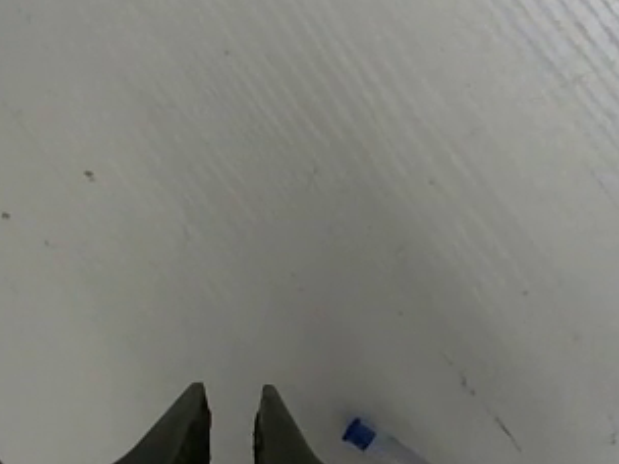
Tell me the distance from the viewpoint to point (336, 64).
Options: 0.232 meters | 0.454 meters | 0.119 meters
0.232 meters
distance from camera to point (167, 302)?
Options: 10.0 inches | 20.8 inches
10.0 inches
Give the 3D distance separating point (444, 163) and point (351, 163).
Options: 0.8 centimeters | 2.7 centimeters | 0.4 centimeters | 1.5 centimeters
2.7 centimeters
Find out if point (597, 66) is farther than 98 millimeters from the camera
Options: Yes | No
Yes
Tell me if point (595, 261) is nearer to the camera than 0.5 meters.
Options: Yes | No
Yes
